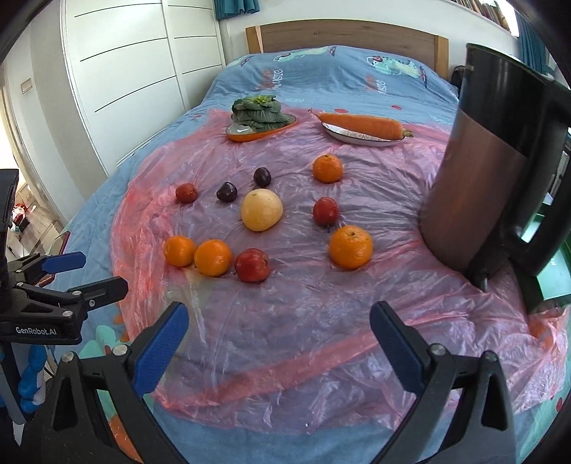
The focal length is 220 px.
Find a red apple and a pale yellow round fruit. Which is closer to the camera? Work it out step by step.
Red apple: at (250, 265), depth ≈ 20.6 cm
Pale yellow round fruit: at (262, 208), depth ≈ 24.9 cm
Compare the depths: 20.6 < 24.9
Answer: red apple
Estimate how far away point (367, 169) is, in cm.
30.4
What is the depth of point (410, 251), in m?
0.207
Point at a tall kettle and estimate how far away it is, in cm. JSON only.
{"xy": [460, 215], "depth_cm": 16.2}
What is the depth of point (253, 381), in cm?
14.5
